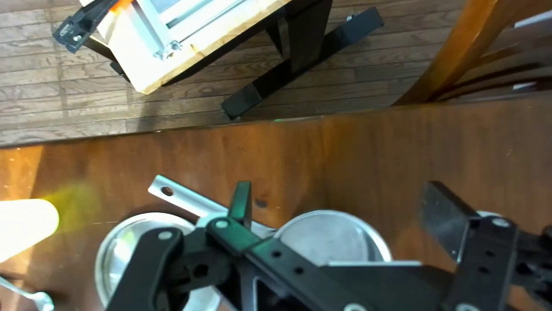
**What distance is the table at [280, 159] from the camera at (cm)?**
45.0 centimeters

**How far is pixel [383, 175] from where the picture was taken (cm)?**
44.2 centimeters

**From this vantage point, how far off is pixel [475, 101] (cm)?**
43.0 centimeters

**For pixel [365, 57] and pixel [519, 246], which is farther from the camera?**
Pixel [365, 57]

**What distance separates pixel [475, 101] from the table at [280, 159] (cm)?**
27.6 centimeters

